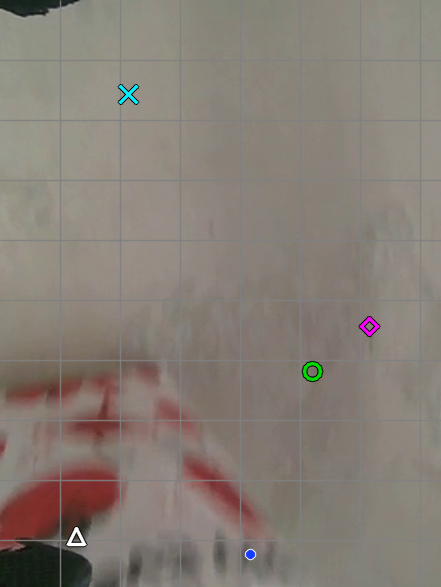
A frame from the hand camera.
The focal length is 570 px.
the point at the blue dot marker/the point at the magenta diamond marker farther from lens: the point at the magenta diamond marker
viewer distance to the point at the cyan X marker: 15 in
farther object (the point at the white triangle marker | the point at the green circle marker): the point at the green circle marker
